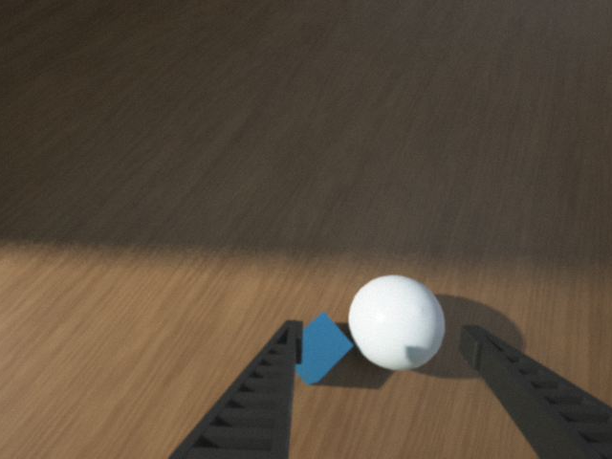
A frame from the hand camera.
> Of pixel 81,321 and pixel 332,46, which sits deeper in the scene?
Pixel 332,46.
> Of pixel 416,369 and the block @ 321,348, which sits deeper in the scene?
Pixel 416,369.
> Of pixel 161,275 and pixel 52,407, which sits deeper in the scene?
Pixel 161,275.
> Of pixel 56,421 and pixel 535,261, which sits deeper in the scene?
Pixel 535,261.
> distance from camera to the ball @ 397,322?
20 centimeters.
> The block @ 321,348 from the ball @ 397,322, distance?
5 centimeters.
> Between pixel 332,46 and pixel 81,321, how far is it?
35 centimeters.
